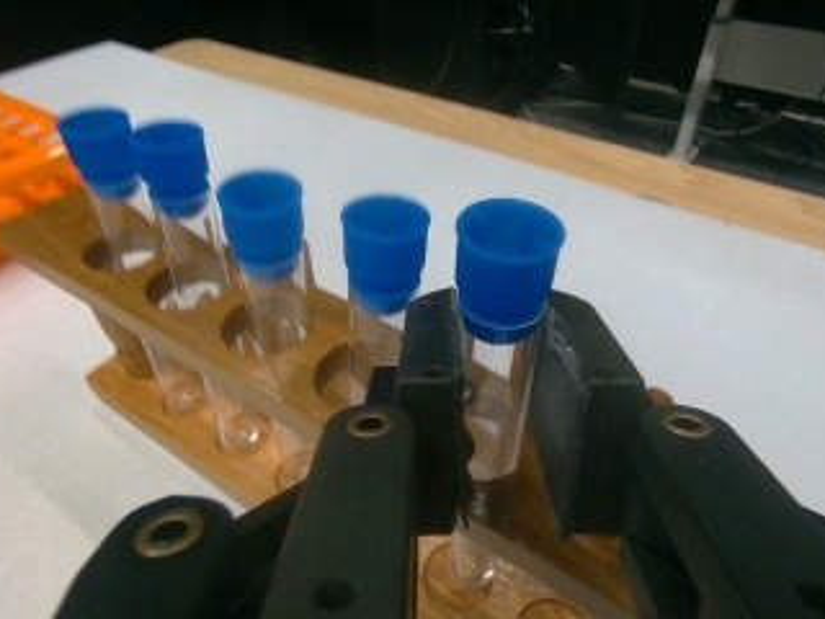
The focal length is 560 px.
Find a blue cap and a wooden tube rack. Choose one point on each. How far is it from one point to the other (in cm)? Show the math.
Blue cap: at (511, 233), depth ≈ 7.4 cm
Wooden tube rack: at (560, 581), depth ≈ 8.1 cm
Gap across the image ≈ 5.0 cm
Depth gap = 8.1 - 7.4 = 0.7 cm
Distance = √(gap across the image² + depth gap²) = √(5.0² + 0.7²) = 5.0 cm
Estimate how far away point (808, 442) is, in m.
0.212
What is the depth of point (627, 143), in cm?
175.4
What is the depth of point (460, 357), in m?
0.078
